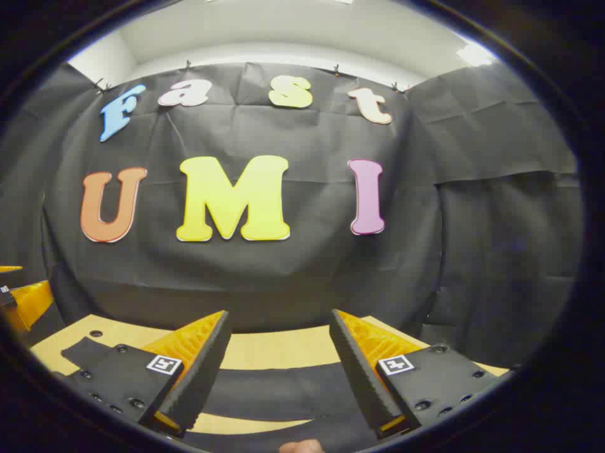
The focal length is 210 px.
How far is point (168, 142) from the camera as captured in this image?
0.550m

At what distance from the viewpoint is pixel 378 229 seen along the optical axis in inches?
29.29

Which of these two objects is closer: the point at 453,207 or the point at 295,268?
the point at 295,268

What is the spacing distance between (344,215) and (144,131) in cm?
85.2

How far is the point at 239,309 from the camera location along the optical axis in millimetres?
586

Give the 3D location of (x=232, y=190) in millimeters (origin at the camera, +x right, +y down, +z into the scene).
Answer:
(-221, -133, 605)

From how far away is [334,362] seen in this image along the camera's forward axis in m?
0.408

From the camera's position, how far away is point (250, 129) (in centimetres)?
65.0

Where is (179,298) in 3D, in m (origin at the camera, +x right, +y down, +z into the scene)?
(-0.397, 0.270, 0.534)

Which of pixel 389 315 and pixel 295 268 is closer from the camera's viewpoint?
pixel 295 268

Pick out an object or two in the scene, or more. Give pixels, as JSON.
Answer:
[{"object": "jeans", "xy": [85, 352]}]

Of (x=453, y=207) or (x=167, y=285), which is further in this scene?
(x=453, y=207)

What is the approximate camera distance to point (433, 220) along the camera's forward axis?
0.848m

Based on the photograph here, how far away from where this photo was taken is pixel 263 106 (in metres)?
0.680

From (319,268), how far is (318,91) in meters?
0.900

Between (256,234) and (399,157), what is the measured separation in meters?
0.752

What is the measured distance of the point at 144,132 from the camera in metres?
0.514

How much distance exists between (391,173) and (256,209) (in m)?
0.597
